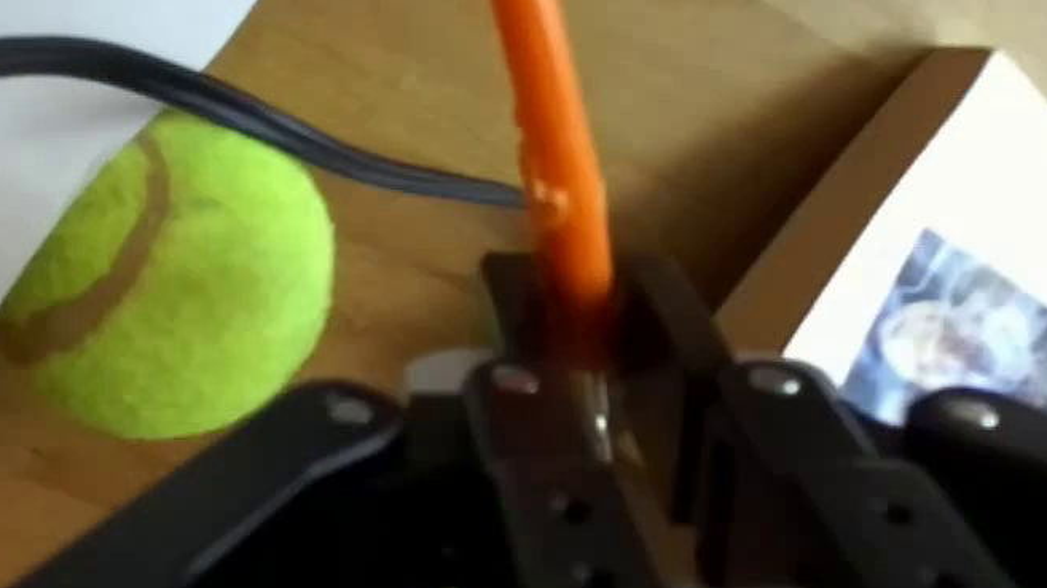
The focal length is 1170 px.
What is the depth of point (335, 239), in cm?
25.1
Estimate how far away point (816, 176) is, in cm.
24.9
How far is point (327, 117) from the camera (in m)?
0.237
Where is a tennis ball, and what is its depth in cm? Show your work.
Location: (164, 309)
Endpoints: (83, 421), (283, 155)
Span in the image = √((283 - 83)² + (421 - 155)²) = 333 px
Actual span ≈ 5.6 cm
Depth = focal length · actual span / span in the image = 1170 · 5.6 / 333 = 19.7 cm
